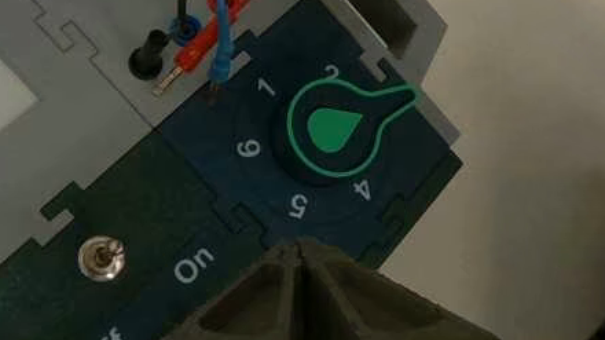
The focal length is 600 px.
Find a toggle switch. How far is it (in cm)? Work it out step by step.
Location: (102, 259)
Edge pixels: (77, 258), (125, 258)
Size in the image = 125 − 77 = 48 px
True size ≈ 1.7 cm
Depth = focal length × true size / size in the image = 600 × 1.7 / 48 = 21.2 cm
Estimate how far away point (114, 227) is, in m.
0.227
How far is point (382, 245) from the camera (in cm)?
26.1
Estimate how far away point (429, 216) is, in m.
0.365
